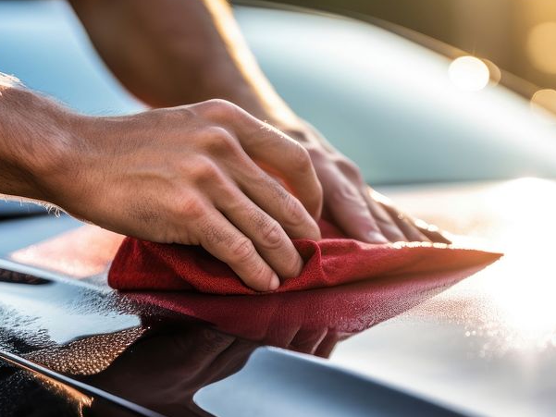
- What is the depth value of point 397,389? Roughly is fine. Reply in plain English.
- Along the camera's viewing axis, point 397,389 is 69 cm out.
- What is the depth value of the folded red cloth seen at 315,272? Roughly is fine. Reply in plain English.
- Along the camera's viewing axis, the folded red cloth seen at 315,272 is 86 cm out.
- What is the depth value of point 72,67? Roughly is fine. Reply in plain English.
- Along the camera's viewing axis, point 72,67 is 121 cm out.
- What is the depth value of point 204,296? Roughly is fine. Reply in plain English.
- Along the camera's viewing axis, point 204,296 is 86 cm out.
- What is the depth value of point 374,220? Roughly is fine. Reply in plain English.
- Along the camera's viewing axis, point 374,220 is 97 cm out.
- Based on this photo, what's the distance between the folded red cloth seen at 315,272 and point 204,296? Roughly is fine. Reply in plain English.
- The estimated distance from point 204,296 to the folded red cloth seen at 315,272 is 7 cm.
